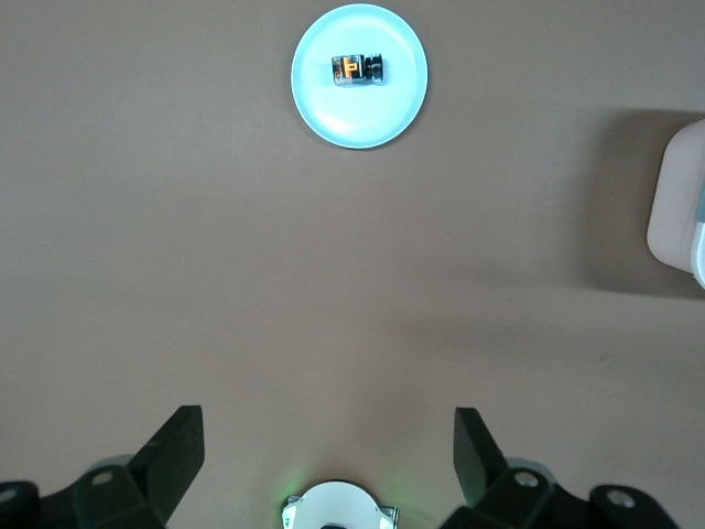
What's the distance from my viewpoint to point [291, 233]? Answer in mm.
641
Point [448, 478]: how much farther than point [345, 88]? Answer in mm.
115
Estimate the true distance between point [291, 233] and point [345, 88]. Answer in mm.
219
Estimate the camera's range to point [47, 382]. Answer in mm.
714
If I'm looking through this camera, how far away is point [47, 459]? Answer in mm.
743
